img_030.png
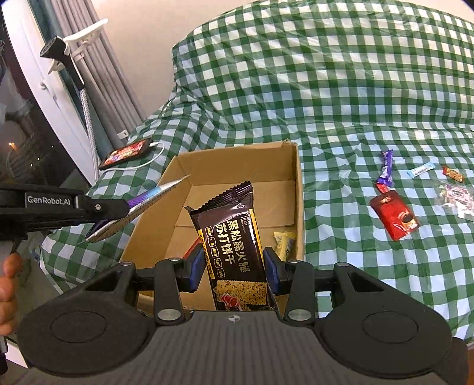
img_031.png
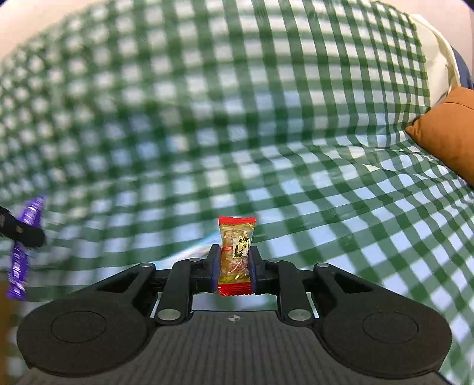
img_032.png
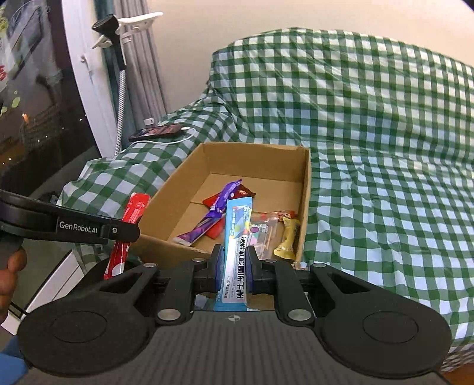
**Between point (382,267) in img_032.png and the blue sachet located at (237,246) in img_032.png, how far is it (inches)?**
Around 14.6 in

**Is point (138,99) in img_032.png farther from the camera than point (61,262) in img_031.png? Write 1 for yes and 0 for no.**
1

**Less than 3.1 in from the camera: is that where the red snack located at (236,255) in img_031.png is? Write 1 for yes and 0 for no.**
0

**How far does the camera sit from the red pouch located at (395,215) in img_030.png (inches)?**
Around 14.6 in

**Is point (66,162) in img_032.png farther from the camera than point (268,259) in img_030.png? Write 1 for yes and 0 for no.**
1

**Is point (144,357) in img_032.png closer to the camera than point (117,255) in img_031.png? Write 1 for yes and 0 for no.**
1

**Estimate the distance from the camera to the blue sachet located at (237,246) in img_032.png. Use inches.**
Around 5.6 in

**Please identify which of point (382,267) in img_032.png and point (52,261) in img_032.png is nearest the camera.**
Point (382,267) in img_032.png

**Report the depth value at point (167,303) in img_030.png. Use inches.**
Around 2.4 in

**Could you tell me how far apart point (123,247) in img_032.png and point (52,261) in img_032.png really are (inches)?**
Around 43.0 in

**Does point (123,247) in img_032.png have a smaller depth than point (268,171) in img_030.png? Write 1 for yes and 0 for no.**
1

